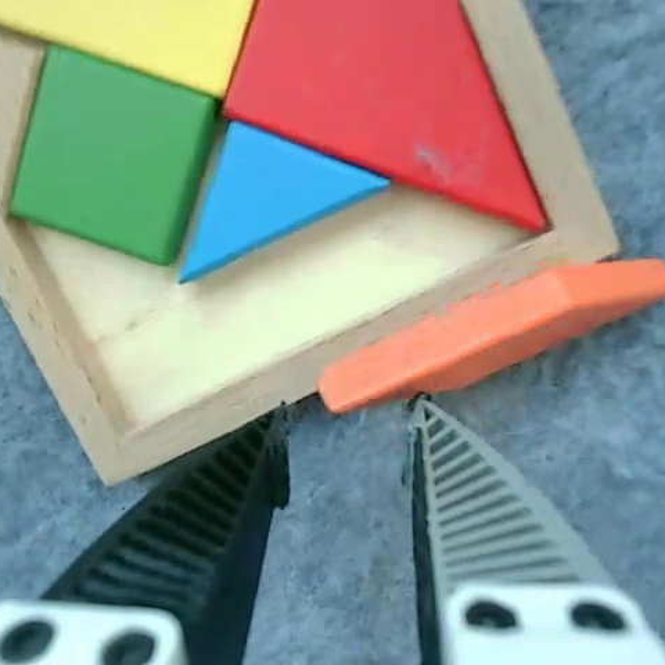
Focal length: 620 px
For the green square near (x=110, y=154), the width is 3.7 centimetres.
